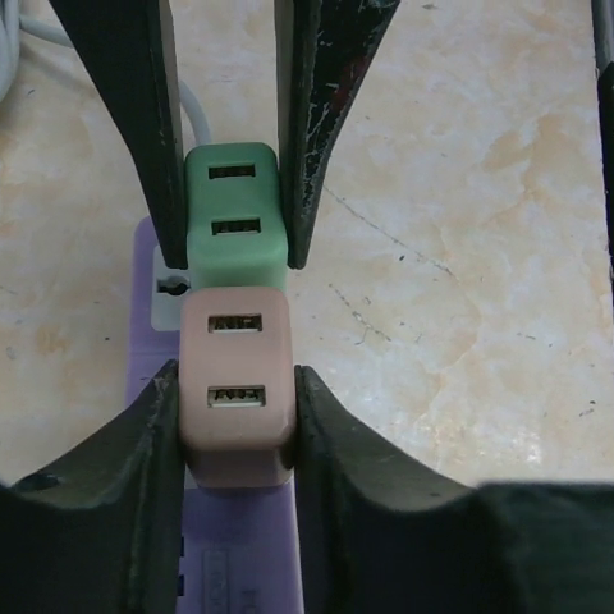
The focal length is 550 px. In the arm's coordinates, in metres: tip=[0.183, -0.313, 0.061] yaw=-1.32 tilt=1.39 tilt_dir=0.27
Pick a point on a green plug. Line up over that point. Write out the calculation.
Green plug: pixel (237, 239)
Where the gripper would land: (240, 378)
Offset right in the image ≈ 0.001 m
Offset up in the image ≈ 0.024 m
Image right, in the arm's axes = (cos(yaw), sin(yaw)) = (cos(-1.32), sin(-1.32)) = (0.248, -0.969)
Image up, in the arm's axes = (-sin(yaw), cos(yaw)) = (0.969, 0.248)
Move = offset right × image right + offset up × image up = 0.001 × (0.248, -0.969) + 0.024 × (0.969, 0.248) = (0.024, 0.005) m
Goal = tip + move = (0.183, -0.313) + (0.024, 0.005) = (0.207, -0.308) m
Length of the move = √(0.024² + 0.005²) = 0.025 m
Lined up already (within 0.02 m)? 0.025 ≥ 0.02, so no
